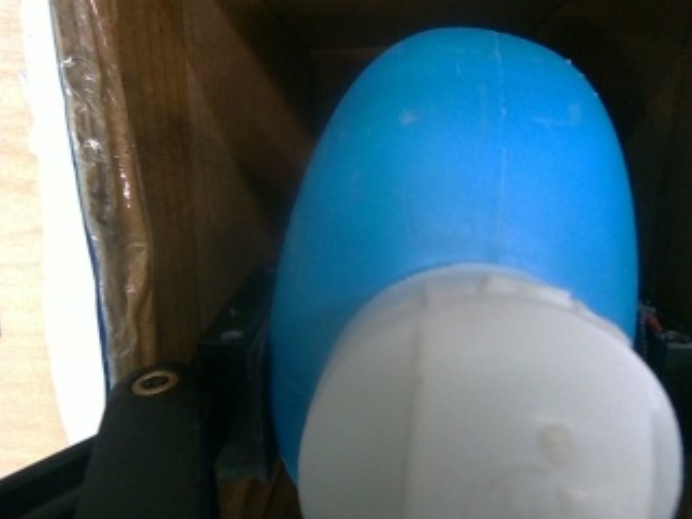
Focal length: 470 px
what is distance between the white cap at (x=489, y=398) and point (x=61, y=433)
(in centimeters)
approx 31.8 centimeters

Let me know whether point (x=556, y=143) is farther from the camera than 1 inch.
yes

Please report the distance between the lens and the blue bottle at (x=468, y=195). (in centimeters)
About 6.2 centimeters.

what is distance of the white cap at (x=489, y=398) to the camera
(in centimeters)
It's 5.0 centimeters away.

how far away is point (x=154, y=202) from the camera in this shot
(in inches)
Around 2.7 inches.

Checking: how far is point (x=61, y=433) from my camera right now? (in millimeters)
About 293 millimeters.

